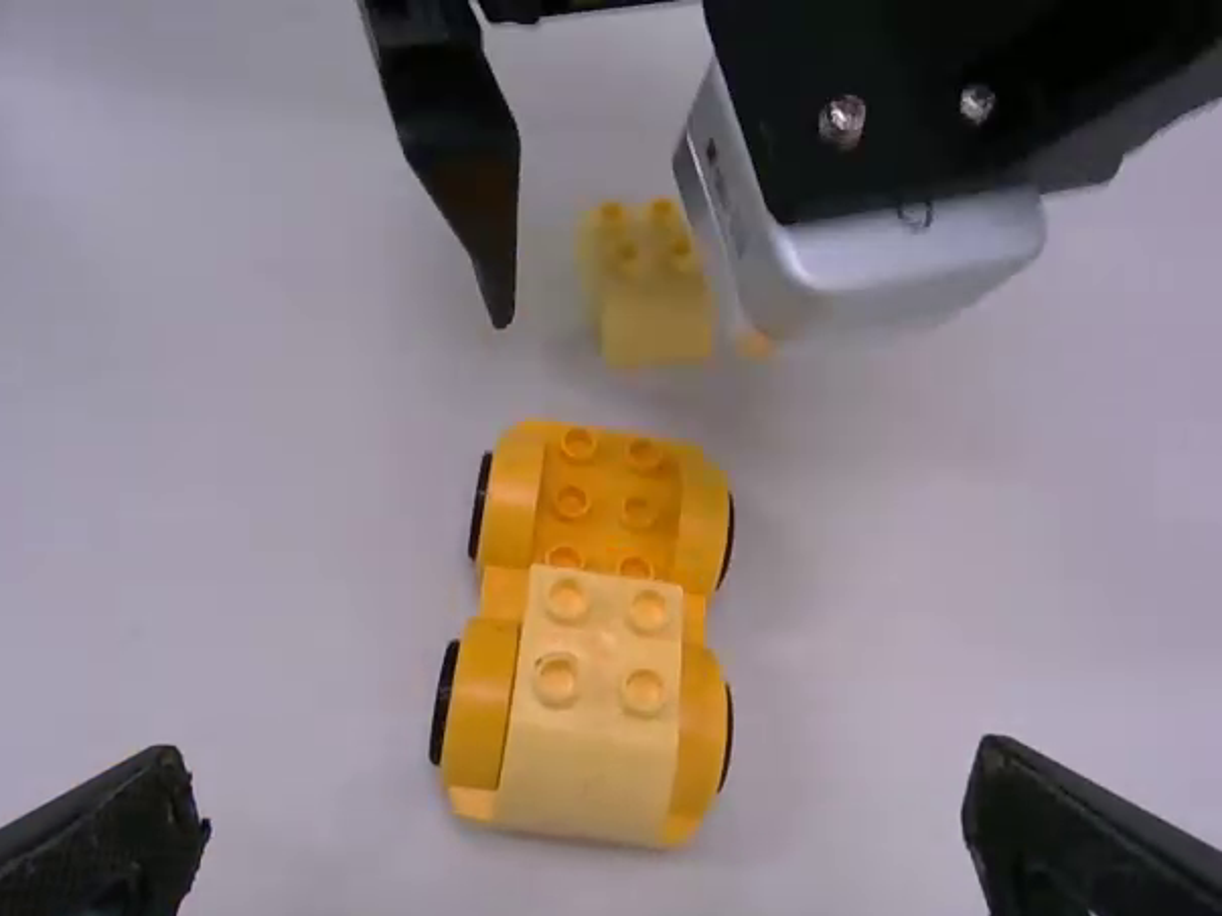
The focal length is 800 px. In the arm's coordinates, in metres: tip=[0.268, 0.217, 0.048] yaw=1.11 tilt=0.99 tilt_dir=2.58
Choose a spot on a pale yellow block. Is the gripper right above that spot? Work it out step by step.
Pale yellow block: at (600, 700)
Where the gripper would land: (522, 865)
Offset right in the image ≈ 0.011 m
Offset up in the image ≈ 0.025 m
Image right, in the arm's axes = (cos(yaw), sin(yaw)) = (cos(1.11), sin(1.11)) = (0.445, 0.896)
Image up, in the arm's axes = (-sin(yaw), cos(yaw)) = (-0.896, 0.445)
Move = offset right × image right + offset up × image up = 0.011 × (0.445, 0.896) + 0.025 × (-0.896, 0.445) = (-0.018, 0.021) m
Target = tip + move = (0.268, 0.217) + (-0.018, 0.021) = (0.250, 0.238) m
Length of the move = √((-0.018)² + 0.021²) = 0.028 m
Lined up (within 0.02 m)? 0.028 ≥ 0.02, so no
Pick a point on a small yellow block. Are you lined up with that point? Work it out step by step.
Small yellow block: at (651, 315)
Where the gripper would land: (522, 865)
Offset right in the image ≈ 0.032 m
Offset up in the image ≈ 0.142 m
Image right, in the arm's axes = (cos(yaw), sin(yaw)) = (cos(1.11), sin(1.11)) = (0.445, 0.896)
Image up, in the arm's axes = (-sin(yaw), cos(yaw)) = (-0.896, 0.445)
Move = offset right × image right + offset up × image up = 0.032 × (0.445, 0.896) + 0.142 × (-0.896, 0.445) = (-0.113, 0.092) m
Target = tip + move = (0.268, 0.217) + (-0.113, 0.092) = (0.155, 0.309) m
Length of the move = √((-0.113)² + 0.092²) = 0.146 m
Lined up (within 0.02 m)? 0.146 ≥ 0.02, so no
